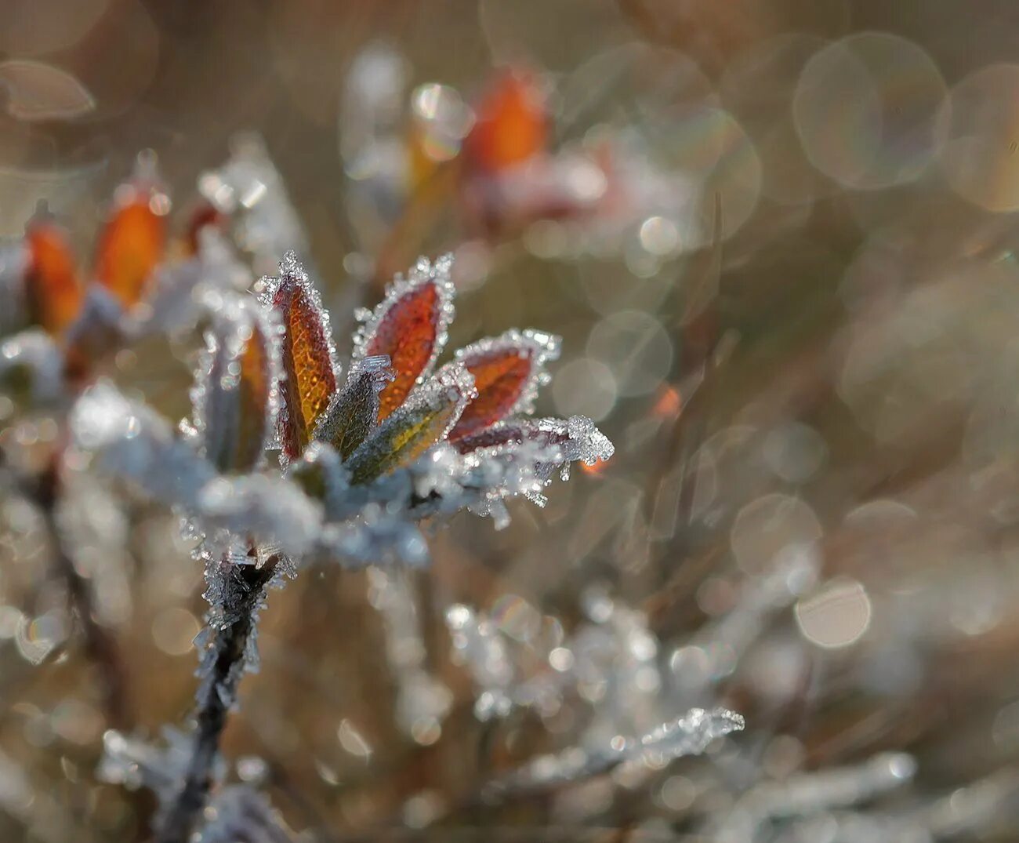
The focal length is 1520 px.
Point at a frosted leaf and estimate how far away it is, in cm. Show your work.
Position in the image: (302, 354)
Edge pixels: (291, 252), (299, 454)
Size in pixels = √((299 - 291)² + (454 - 252)²) = 202 px
Real size ≈ 1.5 cm
Depth = focal length × real size / size in pixels = 1520 × 1.5 / 202 = 11.3 cm
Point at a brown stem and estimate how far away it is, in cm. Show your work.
Position in the image: (85, 608)
Edge pixels: (40, 477), (123, 726)
Size in pixels = √((123 - 40)² + (726 - 477)²) = 262 px
Real size ≈ 2.8 cm
Depth = focal length × real size / size in pixels = 1520 × 2.8 / 262 = 16.2 cm
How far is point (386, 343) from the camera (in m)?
0.120
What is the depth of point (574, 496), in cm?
21.5
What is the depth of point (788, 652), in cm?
18.3
